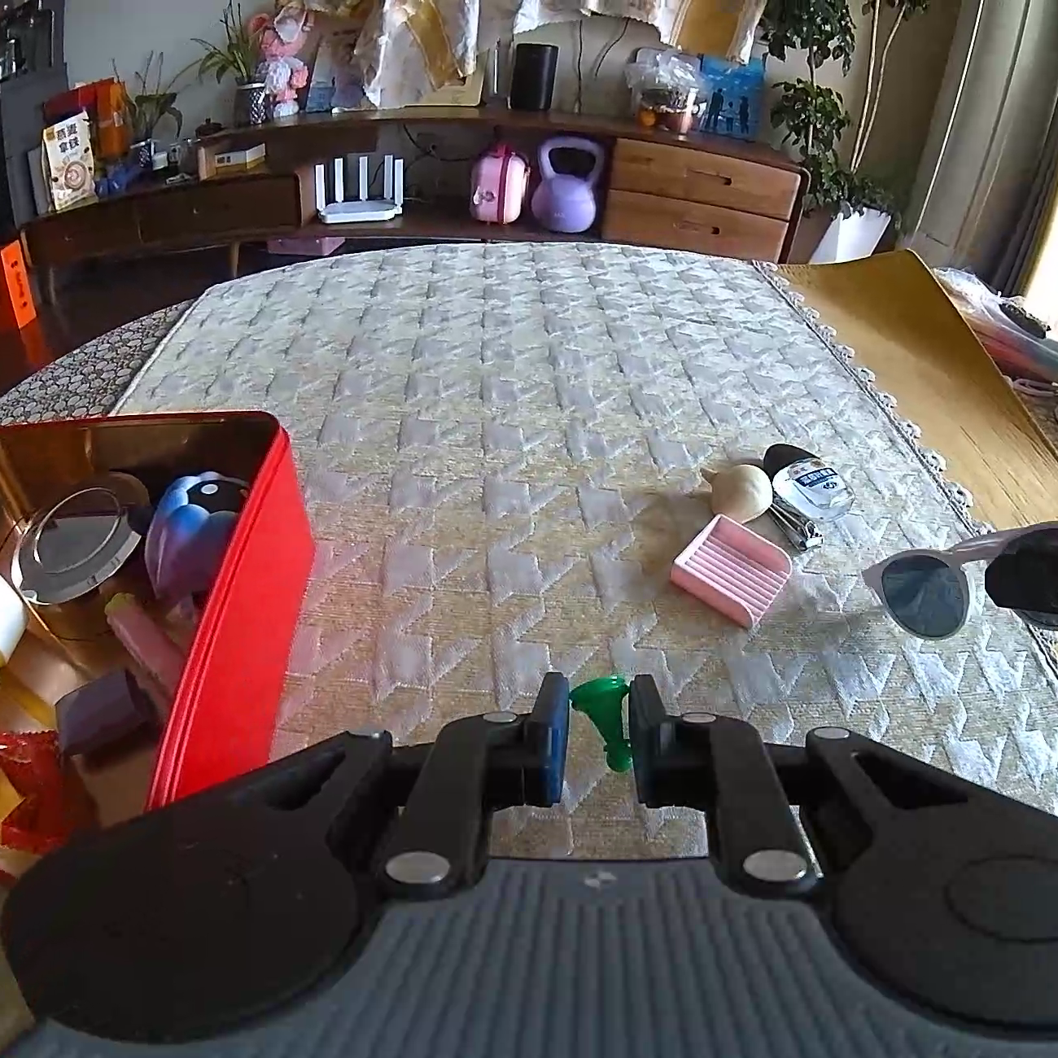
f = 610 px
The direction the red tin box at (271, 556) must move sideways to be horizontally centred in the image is right.
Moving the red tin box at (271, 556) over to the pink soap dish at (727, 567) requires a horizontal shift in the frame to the right.
